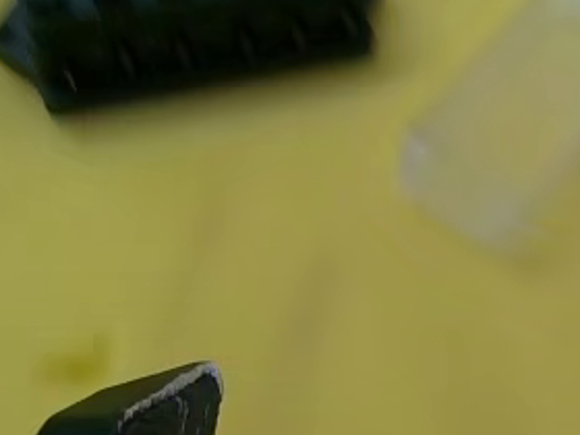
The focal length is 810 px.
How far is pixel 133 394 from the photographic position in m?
0.084

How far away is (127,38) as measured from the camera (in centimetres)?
22.5

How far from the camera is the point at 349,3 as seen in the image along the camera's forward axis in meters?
0.231

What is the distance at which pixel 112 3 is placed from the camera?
8.69 inches

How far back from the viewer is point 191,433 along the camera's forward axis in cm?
9.3

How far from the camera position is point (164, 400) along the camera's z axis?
0.276 feet

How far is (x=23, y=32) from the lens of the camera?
23.4cm

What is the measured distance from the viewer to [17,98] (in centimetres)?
23.5
